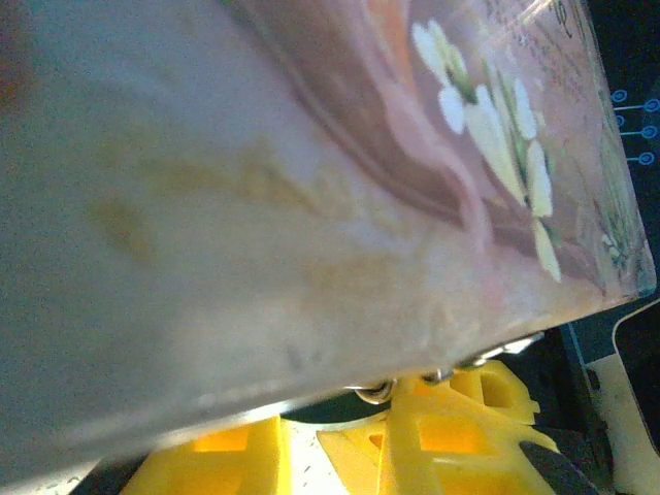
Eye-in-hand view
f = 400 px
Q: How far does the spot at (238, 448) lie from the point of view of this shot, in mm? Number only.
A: 65
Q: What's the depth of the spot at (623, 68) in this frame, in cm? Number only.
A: 58.0
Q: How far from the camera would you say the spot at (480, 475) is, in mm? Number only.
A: 57
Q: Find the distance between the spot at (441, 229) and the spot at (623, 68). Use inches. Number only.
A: 27.8
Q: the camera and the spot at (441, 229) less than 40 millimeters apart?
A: No
